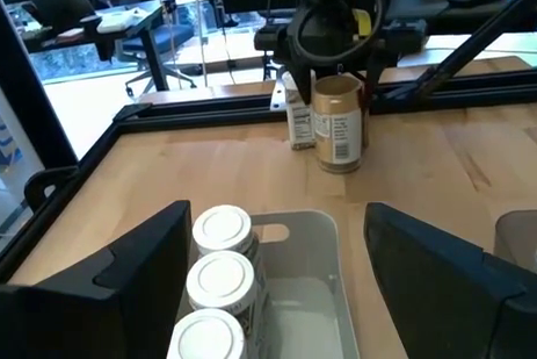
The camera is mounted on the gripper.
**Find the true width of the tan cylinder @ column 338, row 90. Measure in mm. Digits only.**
56

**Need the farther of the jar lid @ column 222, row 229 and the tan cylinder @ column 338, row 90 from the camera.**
tan cylinder

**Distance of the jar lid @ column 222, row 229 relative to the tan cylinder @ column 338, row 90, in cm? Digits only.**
25.4

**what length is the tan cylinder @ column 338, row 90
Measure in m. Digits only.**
0.120

